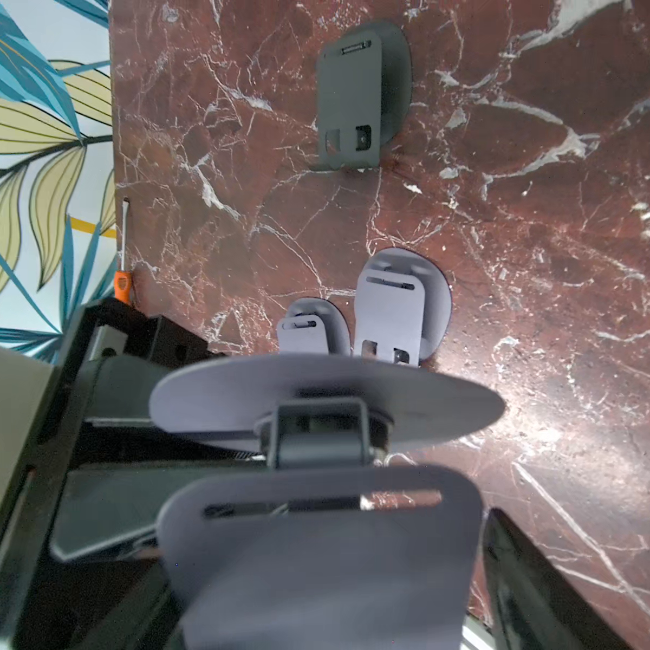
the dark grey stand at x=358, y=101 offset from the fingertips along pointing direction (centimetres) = 23.8
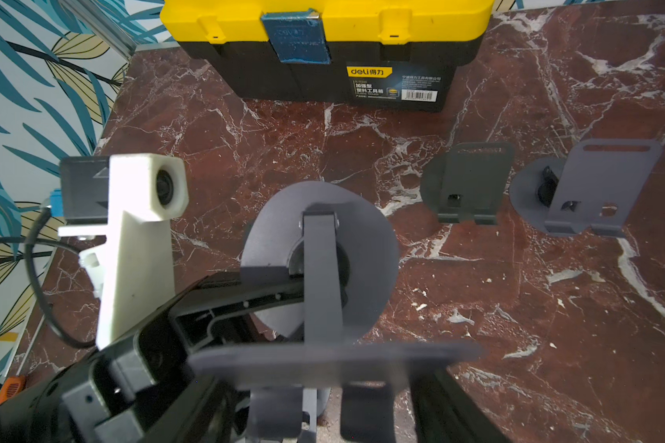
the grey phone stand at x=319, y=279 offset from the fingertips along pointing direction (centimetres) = 2.6
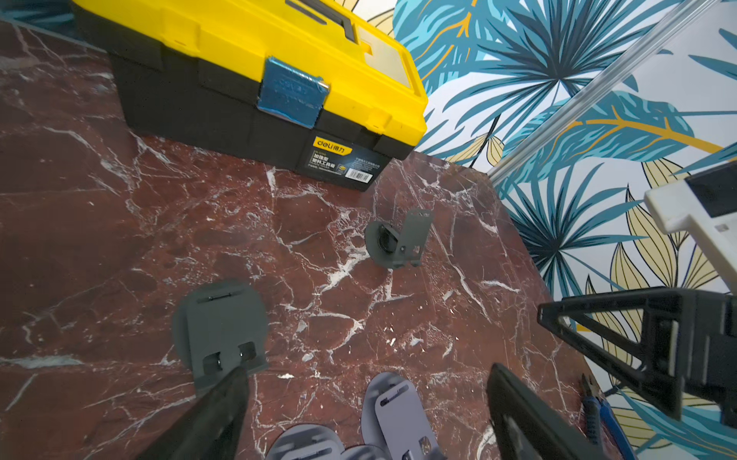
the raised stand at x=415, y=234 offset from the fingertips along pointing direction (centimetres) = 27.5
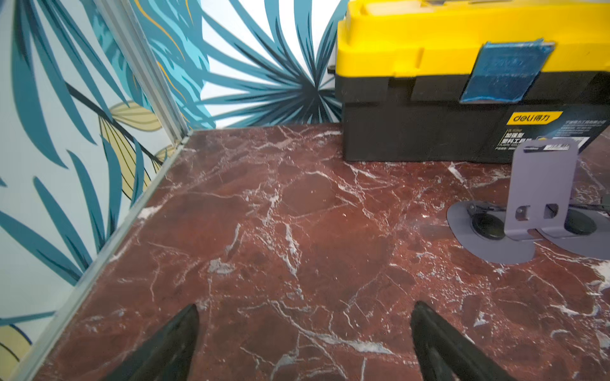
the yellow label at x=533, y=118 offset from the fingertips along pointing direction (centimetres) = 21.6
